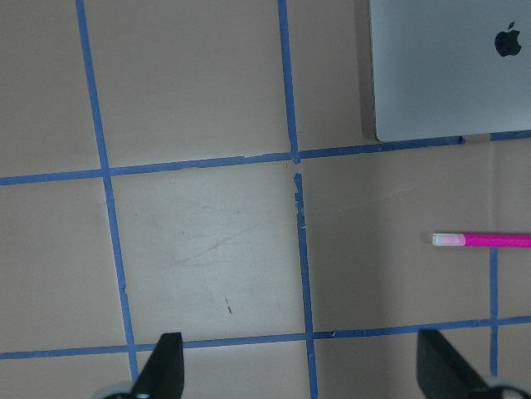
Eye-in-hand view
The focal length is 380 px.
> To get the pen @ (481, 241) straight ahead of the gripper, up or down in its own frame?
Down.
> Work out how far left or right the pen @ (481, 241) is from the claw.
9.9 inches right.
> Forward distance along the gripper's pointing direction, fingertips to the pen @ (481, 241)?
Roughly 12.6 inches.
